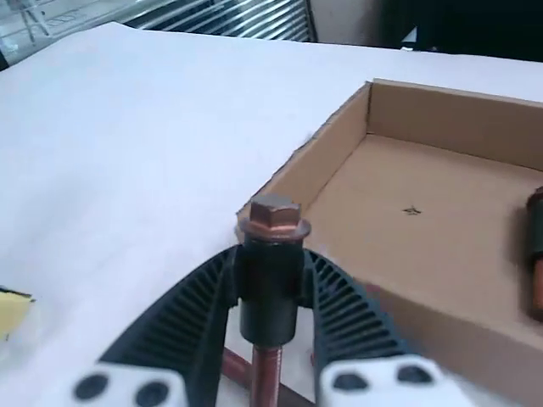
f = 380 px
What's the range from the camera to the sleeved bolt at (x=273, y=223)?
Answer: Approx. 4.1 inches.
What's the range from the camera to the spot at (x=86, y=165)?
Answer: Approx. 12.2 inches.
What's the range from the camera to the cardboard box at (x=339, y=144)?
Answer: Approx. 9.4 inches.
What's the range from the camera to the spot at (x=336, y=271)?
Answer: Approx. 4.3 inches.
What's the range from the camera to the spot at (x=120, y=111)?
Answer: Approx. 14.8 inches.
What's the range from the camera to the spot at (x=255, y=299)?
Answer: Approx. 4.5 inches.
